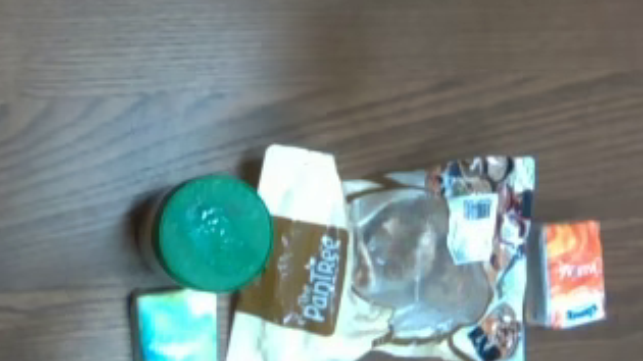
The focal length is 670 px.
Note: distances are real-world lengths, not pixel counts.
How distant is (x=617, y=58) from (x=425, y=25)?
0.584ft

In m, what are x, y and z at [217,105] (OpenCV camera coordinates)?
(-0.074, -0.053, 0.459)

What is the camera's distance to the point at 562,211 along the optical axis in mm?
563

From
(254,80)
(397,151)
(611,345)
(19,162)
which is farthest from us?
(611,345)

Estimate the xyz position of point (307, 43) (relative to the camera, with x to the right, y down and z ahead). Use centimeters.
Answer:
(-1.3, -10.0, 49.0)

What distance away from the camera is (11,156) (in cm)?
40.1

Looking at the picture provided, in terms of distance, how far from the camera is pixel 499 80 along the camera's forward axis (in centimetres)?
55.1

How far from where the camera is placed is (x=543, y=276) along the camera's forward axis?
0.518 meters

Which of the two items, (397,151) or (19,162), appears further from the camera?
(397,151)

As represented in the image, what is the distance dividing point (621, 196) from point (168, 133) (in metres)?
0.374

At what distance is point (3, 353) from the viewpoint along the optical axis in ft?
1.279

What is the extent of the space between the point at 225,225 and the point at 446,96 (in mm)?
238

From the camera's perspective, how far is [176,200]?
0.357 meters

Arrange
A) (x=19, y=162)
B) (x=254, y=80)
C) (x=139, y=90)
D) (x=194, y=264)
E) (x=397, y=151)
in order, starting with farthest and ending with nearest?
1. (x=397, y=151)
2. (x=254, y=80)
3. (x=139, y=90)
4. (x=19, y=162)
5. (x=194, y=264)

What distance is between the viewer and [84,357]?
1.344ft

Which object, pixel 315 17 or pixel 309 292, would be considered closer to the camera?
pixel 309 292

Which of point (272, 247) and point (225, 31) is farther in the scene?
point (225, 31)

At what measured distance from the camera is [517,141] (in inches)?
21.75

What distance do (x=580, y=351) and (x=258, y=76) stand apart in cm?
33.1

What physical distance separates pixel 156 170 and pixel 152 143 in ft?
0.060

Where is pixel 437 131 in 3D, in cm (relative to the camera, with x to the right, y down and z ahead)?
(8.4, -3.7, 52.6)

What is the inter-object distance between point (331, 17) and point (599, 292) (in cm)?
28.4

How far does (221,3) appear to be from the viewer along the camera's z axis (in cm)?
46.7
